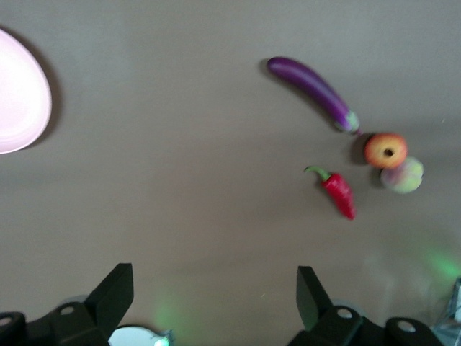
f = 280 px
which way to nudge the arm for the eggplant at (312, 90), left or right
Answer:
Right.
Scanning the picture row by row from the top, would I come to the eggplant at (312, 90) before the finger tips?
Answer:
Yes.
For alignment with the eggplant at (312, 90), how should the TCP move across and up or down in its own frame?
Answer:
Right 15.4 centimetres and up 18.6 centimetres.
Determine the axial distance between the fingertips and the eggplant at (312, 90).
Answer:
35.5 centimetres.
